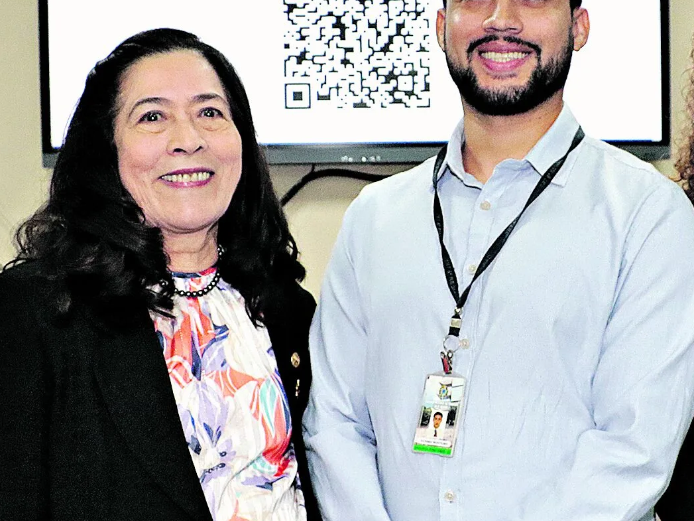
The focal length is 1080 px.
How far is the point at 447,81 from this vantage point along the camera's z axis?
3.74 m

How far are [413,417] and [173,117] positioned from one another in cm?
56

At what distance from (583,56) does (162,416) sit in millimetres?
2683

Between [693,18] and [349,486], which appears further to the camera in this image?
[693,18]

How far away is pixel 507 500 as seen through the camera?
4.97 ft

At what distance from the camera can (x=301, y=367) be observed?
5.61 ft

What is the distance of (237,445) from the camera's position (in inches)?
60.4

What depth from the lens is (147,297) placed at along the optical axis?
154 centimetres

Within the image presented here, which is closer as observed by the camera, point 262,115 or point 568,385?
point 568,385

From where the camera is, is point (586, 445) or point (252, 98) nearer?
point (586, 445)

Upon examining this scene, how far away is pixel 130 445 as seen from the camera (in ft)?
4.79

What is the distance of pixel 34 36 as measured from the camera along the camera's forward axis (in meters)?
3.94

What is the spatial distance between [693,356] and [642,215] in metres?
0.22

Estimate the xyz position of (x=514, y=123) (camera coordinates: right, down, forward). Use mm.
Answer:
(266, -217, 1690)

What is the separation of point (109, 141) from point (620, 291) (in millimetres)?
778

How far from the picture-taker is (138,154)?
1591 mm

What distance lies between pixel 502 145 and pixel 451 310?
0.29 meters

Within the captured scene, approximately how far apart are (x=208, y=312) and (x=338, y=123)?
223 cm

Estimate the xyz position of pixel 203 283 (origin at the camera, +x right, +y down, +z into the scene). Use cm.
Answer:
(-21, 4, 165)

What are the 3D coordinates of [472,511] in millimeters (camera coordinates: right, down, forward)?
(179, 358, 1524)

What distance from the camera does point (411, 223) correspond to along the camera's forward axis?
1.71 meters
